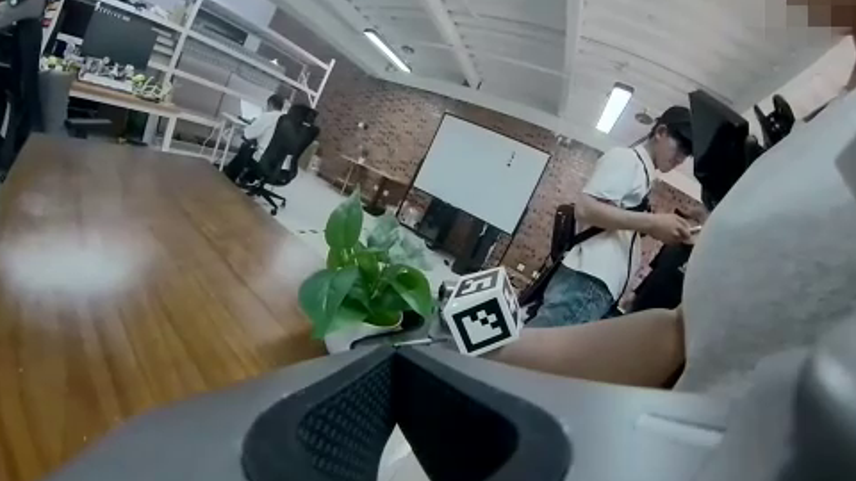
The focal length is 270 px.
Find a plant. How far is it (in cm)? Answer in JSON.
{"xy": [373, 280], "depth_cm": 31.3}
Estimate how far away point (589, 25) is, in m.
1.803
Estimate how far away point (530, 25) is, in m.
2.265
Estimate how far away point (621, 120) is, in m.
2.857
